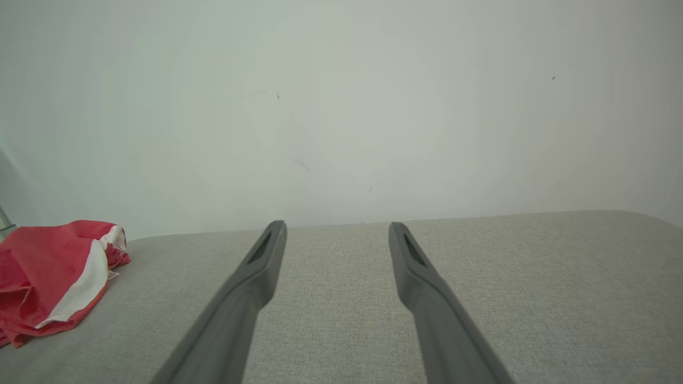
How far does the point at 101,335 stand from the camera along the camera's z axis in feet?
0.984

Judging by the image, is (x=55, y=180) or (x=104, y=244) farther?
(x=55, y=180)

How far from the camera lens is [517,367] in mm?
192

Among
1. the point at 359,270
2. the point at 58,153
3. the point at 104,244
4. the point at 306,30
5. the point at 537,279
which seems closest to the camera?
the point at 537,279

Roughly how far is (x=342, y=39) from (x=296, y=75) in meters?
0.124

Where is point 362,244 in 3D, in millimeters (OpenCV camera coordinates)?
(33, 48, 416)

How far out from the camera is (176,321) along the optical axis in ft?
0.995

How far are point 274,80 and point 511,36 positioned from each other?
1.615ft

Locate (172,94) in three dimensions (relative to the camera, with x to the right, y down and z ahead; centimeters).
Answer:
(-42.4, -30.0, 64.5)

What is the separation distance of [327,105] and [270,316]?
0.469 meters

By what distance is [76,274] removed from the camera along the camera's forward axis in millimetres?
377

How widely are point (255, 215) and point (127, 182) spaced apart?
1.360 ft

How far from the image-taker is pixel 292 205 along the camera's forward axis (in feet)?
2.279

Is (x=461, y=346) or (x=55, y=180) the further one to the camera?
(x=55, y=180)

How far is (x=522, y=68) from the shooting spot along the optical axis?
0.497 meters

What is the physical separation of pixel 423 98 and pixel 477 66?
0.116m

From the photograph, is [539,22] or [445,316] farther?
[539,22]

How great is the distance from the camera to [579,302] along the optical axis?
0.232 metres

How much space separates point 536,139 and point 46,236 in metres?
0.890

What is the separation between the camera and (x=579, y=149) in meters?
0.527

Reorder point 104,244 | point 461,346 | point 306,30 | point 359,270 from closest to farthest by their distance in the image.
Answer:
point 461,346, point 359,270, point 104,244, point 306,30

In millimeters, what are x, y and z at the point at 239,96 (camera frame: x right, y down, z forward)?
(-241, -281, 618)

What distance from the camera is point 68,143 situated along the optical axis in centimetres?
75.2
